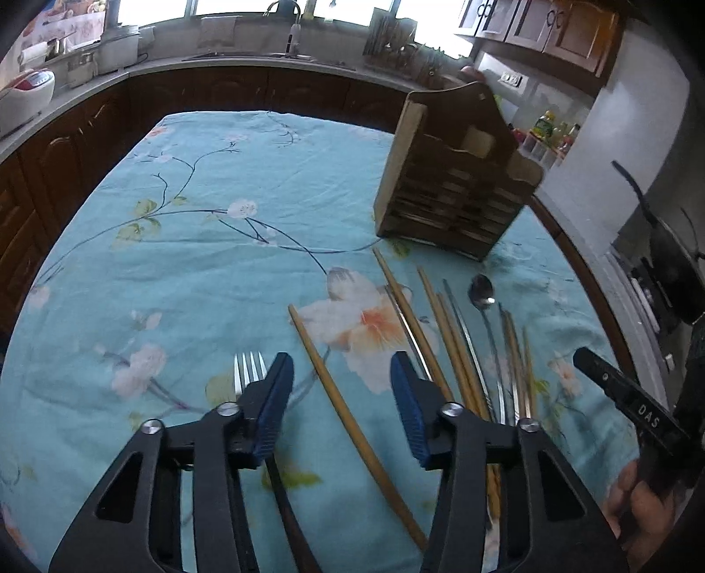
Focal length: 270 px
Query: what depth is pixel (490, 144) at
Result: Approximately 19 cm
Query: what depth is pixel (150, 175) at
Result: Approximately 26 cm
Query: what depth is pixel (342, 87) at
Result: Approximately 94 cm
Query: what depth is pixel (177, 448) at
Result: Approximately 6 cm
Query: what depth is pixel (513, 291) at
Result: Approximately 28 cm
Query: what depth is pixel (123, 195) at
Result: Approximately 23 cm
